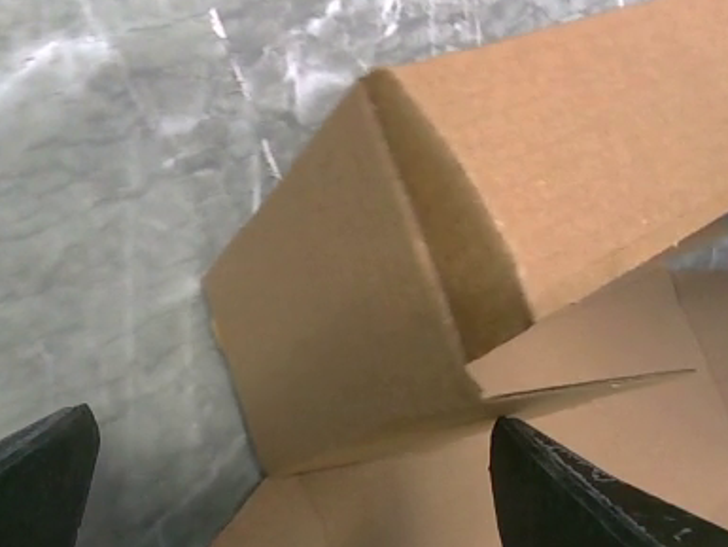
Which of the two, the point at (97,116) or the point at (632,477), is further from the camera?
The point at (632,477).
From this vantage point, how far off is the point at (519,8)? I need it in mm.
About 283 millimeters.
So which is further, the point at (681,65) or the point at (520,91)?
The point at (681,65).
Is the camera more than 280 millimeters away from the point at (284,428)? Yes or no?
No.
